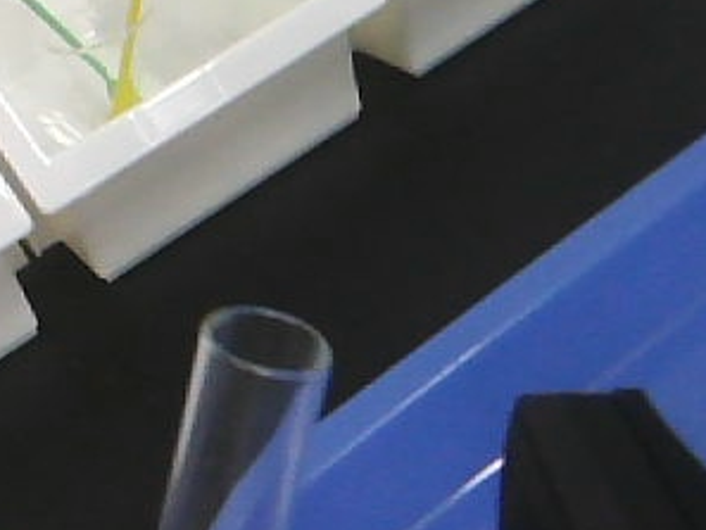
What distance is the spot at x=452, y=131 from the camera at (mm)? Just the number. 459
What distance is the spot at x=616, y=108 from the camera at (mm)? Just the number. 444
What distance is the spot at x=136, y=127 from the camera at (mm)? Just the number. 401
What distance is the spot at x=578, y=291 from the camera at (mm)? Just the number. 332
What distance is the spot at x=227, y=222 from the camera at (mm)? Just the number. 453
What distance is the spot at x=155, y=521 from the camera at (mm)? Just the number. 348
